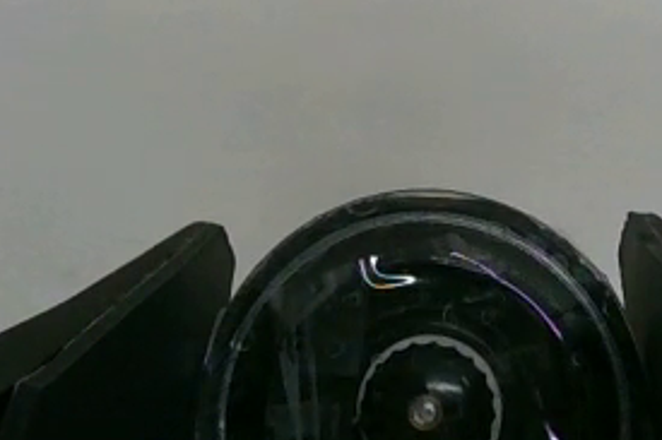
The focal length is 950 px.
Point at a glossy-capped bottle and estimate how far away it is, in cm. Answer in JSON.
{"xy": [417, 436], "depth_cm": 12.7}
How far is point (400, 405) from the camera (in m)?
0.128
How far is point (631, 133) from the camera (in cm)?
42.8
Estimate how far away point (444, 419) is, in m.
0.127
